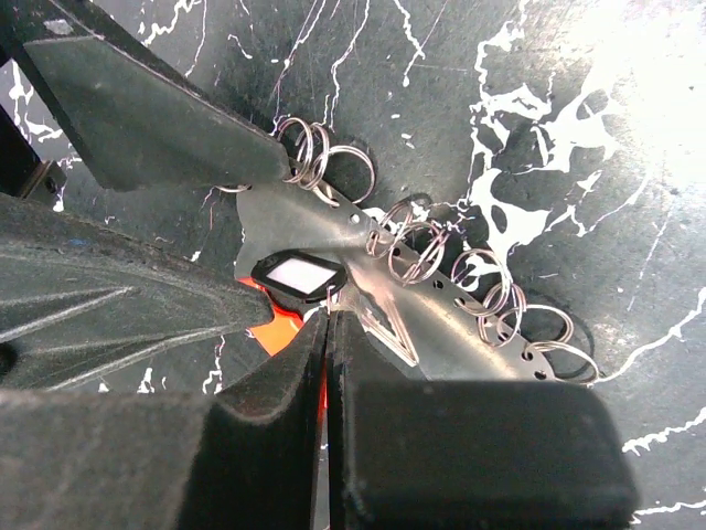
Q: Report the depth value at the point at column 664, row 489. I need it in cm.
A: Roughly 3.0cm
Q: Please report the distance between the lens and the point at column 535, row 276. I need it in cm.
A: Roughly 14.8cm
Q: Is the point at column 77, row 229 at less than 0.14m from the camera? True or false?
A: True
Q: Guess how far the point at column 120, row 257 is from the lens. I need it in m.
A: Roughly 0.095m
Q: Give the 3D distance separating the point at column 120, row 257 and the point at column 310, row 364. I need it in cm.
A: Roughly 4.8cm
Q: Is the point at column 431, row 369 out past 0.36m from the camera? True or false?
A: False
